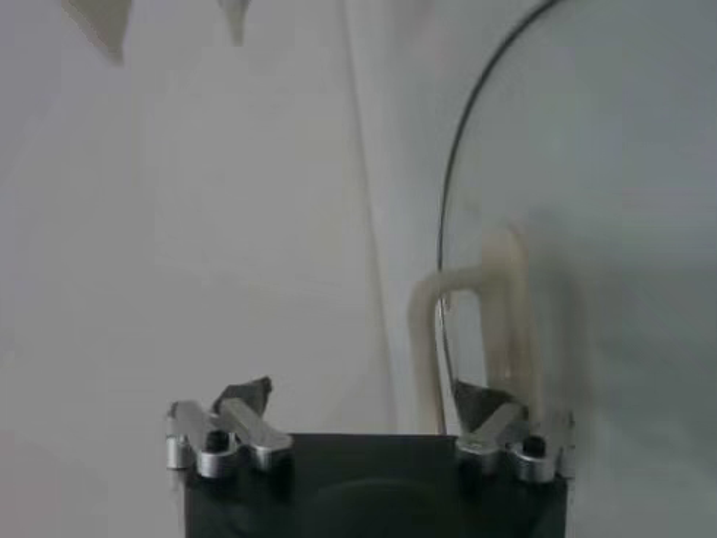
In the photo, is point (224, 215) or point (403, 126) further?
point (224, 215)

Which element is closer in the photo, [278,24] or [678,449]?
[678,449]

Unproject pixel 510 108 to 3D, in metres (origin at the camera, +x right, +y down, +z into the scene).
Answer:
(0.072, -0.076, 0.234)

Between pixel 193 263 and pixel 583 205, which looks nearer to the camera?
pixel 583 205

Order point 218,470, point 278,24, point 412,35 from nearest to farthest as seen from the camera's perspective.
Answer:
point 218,470, point 412,35, point 278,24

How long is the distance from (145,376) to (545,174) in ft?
1.526

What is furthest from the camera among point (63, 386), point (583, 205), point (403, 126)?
point (63, 386)

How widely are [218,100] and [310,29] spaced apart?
0.451 ft

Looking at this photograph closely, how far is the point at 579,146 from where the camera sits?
0.633ft

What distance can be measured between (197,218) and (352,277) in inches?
7.35

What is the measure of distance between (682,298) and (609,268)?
31 mm

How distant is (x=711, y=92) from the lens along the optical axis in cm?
14.0

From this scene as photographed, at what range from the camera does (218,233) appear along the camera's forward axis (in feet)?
1.764

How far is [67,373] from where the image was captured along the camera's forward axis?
0.504 metres

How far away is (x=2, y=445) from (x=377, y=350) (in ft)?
1.363

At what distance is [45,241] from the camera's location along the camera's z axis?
508 mm

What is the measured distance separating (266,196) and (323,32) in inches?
8.12

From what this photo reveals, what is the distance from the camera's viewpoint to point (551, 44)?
0.199 meters

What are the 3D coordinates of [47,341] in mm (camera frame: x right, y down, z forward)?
(-335, 78, 503)

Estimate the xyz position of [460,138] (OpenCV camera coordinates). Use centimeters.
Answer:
(5.9, -7.6, 28.3)

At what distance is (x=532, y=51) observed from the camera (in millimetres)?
212

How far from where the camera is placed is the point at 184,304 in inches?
20.77

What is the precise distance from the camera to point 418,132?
1.224 ft
